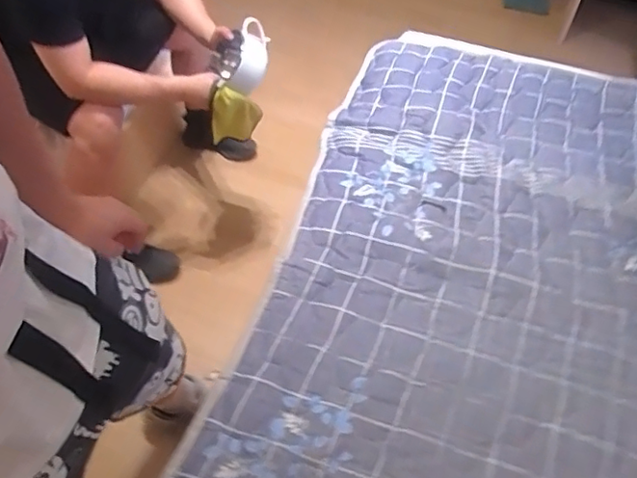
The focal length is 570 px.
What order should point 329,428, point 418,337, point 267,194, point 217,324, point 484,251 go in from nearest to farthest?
point 329,428, point 418,337, point 484,251, point 217,324, point 267,194

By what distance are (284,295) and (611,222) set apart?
2.443 ft

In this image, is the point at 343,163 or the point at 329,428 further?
the point at 343,163

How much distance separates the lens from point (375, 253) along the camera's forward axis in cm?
119.0

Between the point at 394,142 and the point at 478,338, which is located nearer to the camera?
the point at 478,338

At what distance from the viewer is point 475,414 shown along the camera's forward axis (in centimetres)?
98.1

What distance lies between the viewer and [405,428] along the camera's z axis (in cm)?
96.0

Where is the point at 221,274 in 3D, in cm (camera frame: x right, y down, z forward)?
(-31.0, 11.2, 179.8)

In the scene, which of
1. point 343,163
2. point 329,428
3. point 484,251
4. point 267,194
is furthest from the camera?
point 267,194

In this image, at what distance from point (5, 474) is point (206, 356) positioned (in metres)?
1.031

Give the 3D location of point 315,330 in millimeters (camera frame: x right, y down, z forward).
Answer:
(-6, 172, 1071)

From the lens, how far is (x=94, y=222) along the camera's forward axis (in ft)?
2.207

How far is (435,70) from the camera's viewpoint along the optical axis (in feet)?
5.279

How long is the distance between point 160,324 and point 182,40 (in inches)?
45.67

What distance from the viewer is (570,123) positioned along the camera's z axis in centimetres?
148.7

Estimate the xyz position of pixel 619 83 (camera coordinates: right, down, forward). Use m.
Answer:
(0.841, -0.436, 1.622)

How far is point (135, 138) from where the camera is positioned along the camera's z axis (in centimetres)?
188.7

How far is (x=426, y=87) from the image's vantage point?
1541 mm

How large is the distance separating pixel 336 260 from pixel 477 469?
1.536 ft

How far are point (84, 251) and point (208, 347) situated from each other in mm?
961

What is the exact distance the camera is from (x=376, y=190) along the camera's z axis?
4.283ft

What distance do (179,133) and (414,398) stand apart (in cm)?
144.9

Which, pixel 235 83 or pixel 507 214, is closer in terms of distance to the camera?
pixel 507 214
